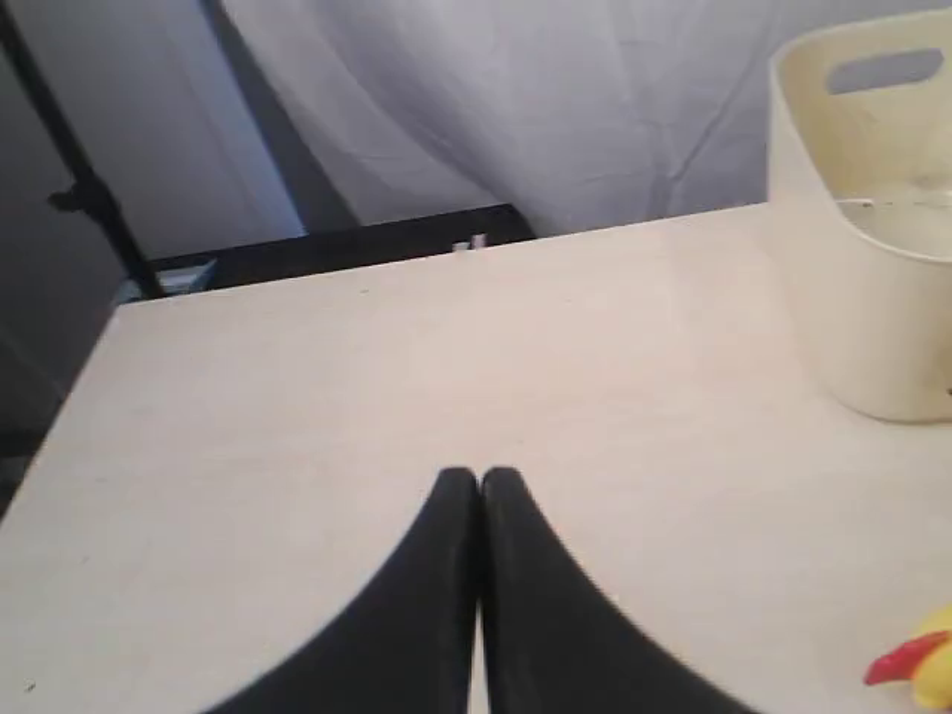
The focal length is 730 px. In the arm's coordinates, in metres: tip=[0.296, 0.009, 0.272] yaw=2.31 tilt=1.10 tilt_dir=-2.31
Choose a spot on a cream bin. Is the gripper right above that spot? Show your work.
Cream bin: pixel (870, 296)
Spot straight below the gripper: below the picture
Offset right in the picture ≈ 0.170 m
Offset up in the picture ≈ 0.207 m
Picture right, in the arm's axes = (cos(yaw), sin(yaw)) = (cos(2.31), sin(2.31)) = (-0.674, 0.739)
Picture up, in the arm's axes = (-sin(yaw), cos(yaw)) = (-0.739, -0.674)
Move = offset right × picture right + offset up × picture up = 0.170 × (-0.674, 0.739) + 0.207 × (-0.739, -0.674) = (-0.268, -0.014) m
Target = tip + move = (0.296, 0.009) + (-0.268, -0.014) = (0.028, -0.005) m
Distance to move = √((-0.268)² + (-0.014)²) = 0.268 m
Lined up (within 0.02 m)? 0.268 ≥ 0.02, so no
